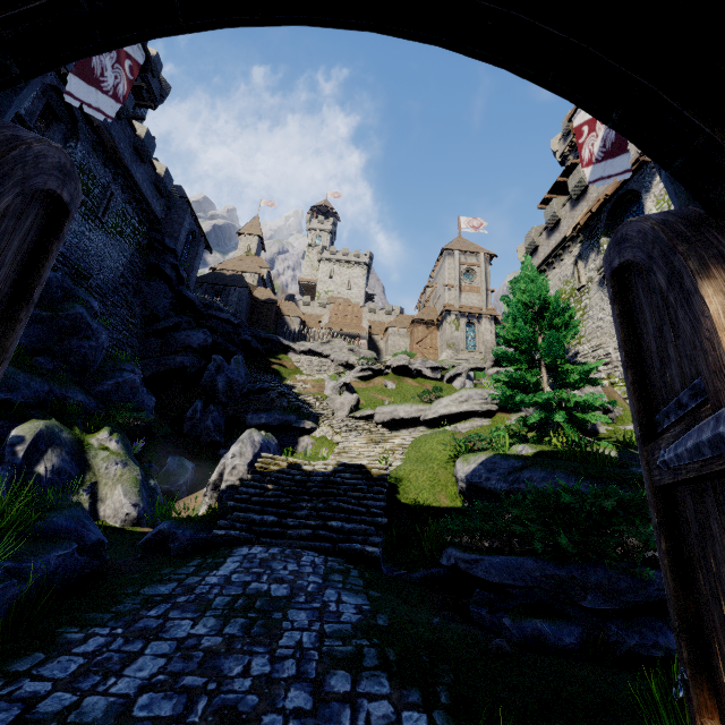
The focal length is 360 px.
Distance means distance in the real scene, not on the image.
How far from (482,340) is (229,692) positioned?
43114 mm

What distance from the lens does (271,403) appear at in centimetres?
2300

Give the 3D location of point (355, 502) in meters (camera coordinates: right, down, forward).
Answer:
(-0.19, 3.55, 9.20)

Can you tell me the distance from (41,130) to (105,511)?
21.1 metres

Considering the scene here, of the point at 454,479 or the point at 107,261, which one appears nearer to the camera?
the point at 454,479

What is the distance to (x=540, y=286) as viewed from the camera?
14.8 metres

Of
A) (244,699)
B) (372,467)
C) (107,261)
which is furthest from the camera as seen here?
(107,261)

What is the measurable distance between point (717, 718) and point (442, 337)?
4396cm

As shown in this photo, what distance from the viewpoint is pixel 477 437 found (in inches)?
490

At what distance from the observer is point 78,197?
2354 mm

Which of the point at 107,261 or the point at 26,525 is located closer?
the point at 26,525

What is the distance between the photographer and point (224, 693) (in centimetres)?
309

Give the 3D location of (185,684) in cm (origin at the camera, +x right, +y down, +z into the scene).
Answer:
(-154, 280, 315)

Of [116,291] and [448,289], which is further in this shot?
[448,289]

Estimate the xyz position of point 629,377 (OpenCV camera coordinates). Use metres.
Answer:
(1.63, 0.09, 2.21)

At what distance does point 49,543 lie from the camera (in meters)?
4.61

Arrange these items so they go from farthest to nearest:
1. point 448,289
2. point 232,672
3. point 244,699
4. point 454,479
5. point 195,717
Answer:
point 448,289
point 454,479
point 232,672
point 244,699
point 195,717

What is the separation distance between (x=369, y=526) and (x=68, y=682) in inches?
241

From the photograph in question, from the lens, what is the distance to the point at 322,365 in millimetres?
37406

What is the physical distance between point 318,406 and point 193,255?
21.4m

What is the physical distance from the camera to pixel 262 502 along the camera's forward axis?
892 cm

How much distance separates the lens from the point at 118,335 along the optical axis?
23391mm

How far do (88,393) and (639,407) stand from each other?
1835cm
